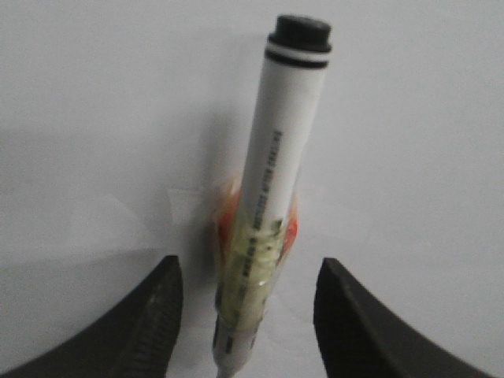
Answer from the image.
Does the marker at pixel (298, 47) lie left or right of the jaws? Easy: right.
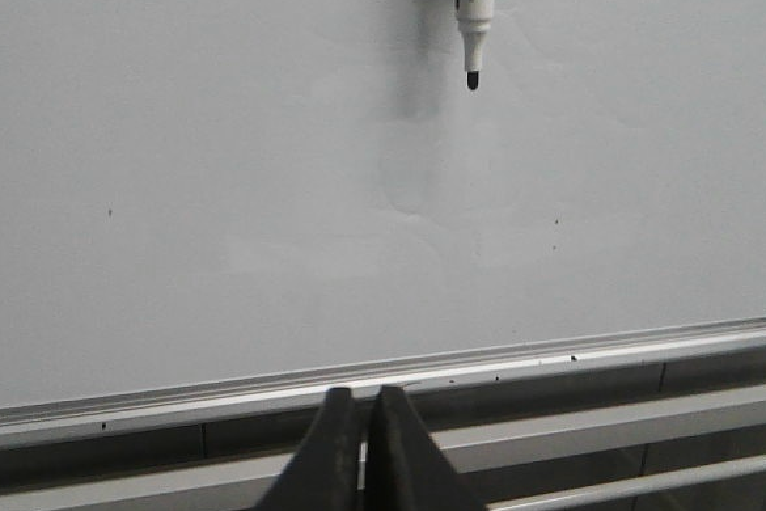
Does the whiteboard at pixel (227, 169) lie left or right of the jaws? Easy: left.
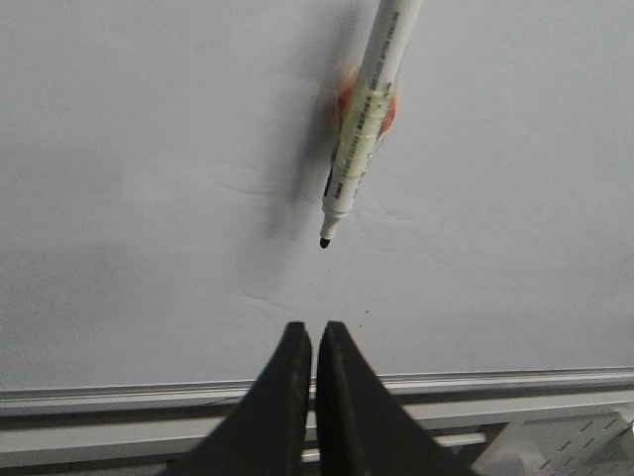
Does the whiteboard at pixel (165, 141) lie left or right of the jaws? Easy: left.
